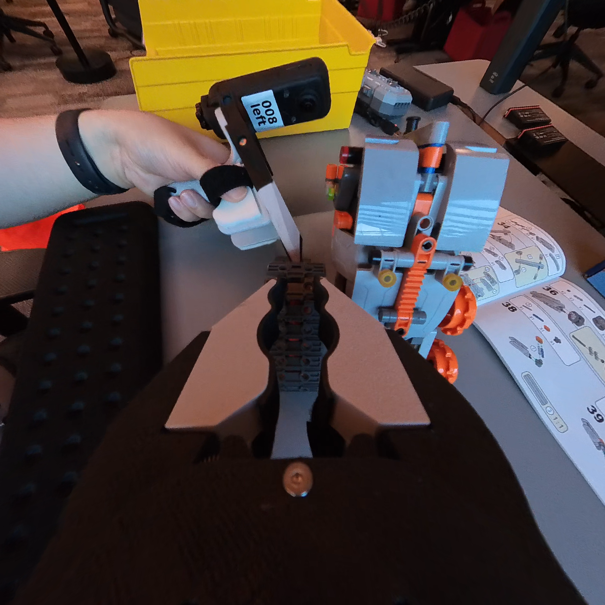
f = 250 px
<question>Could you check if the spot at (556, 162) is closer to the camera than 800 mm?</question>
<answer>yes</answer>
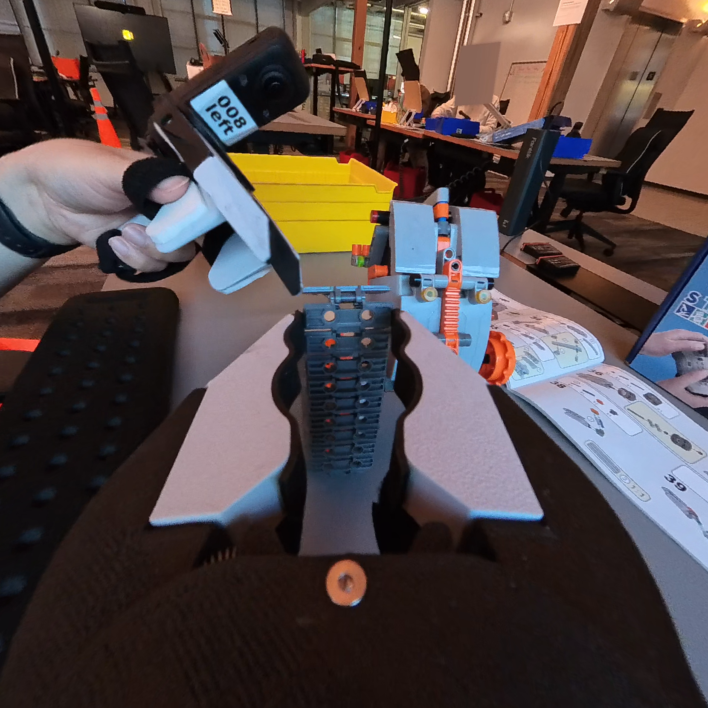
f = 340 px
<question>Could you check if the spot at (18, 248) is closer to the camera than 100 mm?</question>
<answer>no</answer>
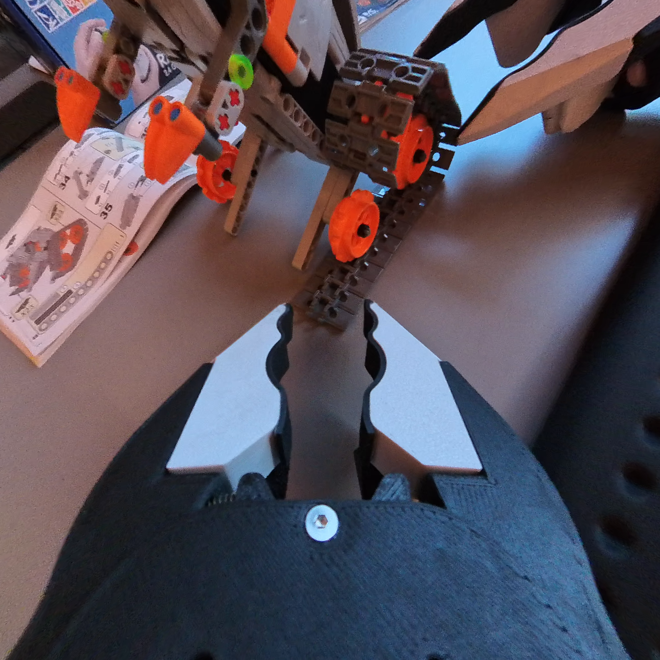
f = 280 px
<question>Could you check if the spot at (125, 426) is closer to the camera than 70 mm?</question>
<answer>no</answer>
